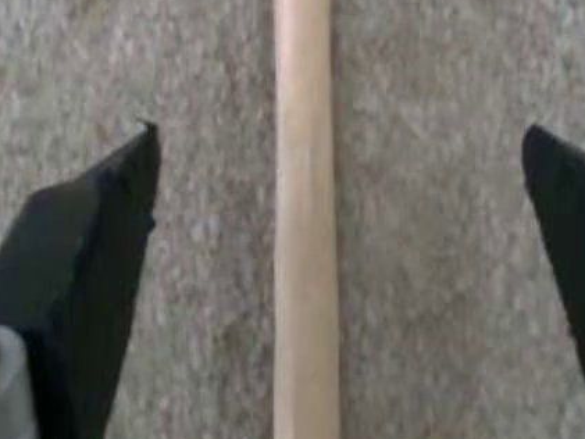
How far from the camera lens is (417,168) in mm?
147

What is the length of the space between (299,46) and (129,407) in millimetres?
70

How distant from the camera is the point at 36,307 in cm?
8.3

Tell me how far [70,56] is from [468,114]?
94mm

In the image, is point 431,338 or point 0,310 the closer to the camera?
point 0,310

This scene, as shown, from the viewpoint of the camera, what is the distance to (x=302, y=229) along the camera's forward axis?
0.466ft

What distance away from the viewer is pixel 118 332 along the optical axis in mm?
103

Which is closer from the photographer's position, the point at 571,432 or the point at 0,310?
the point at 0,310

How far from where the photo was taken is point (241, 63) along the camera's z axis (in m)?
0.156

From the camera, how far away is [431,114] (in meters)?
0.149

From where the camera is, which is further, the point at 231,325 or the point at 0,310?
the point at 231,325

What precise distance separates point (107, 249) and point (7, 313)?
19mm

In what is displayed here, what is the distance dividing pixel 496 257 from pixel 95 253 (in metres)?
0.086

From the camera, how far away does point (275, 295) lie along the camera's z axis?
14.4 centimetres

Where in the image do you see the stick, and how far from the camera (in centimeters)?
(302, 96), 14.7 centimeters

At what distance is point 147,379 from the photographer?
5.83 inches

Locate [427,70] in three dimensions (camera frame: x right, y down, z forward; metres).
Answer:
(0.030, -0.025, 0.150)

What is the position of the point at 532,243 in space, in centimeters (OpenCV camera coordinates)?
(5.1, 0.4, 14.3)
